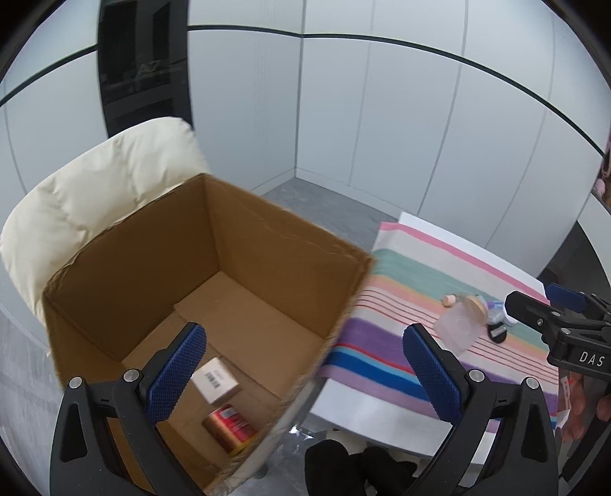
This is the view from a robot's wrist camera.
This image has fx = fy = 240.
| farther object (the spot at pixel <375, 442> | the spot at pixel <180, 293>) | The spot at pixel <180, 293> |
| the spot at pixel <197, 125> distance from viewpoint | 82.2 cm |
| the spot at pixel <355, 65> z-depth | 90.7 cm |
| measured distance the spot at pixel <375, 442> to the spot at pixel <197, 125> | 115.7 cm |
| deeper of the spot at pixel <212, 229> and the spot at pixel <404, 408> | The spot at pixel <212, 229> |
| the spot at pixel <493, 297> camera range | 40.0 cm |
